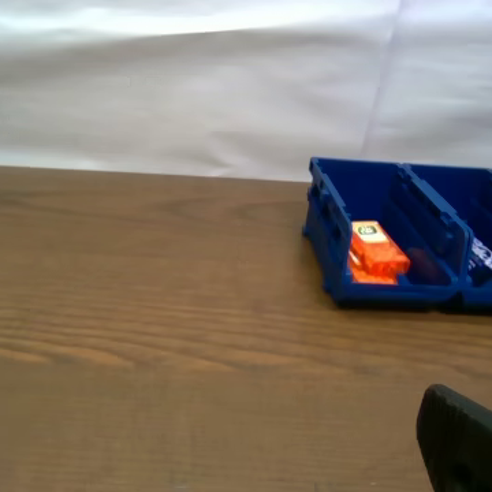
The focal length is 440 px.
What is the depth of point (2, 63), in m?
0.546
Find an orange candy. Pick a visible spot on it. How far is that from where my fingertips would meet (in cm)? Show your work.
Where the fingertips would meet: pixel (196, 411), depth ≈ 9.6 cm
Orange candy: pixel (377, 256), depth ≈ 38.5 cm
Forward = object depth - fingertip depth = 38.5 - 9.6 = 28.9 cm
Right of the fingertips ≈ 15.9 cm
Down from the fingertips ≈ -2.8 cm
Distance = √(forward² + right² + down²) = √(28.9² + 15.9² + (-2.8)²) = 33.1 cm
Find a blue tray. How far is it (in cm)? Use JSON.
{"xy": [327, 246], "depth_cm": 40.7}
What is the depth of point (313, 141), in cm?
58.5
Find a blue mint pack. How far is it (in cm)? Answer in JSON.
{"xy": [488, 256], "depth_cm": 40.3}
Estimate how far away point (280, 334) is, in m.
0.358
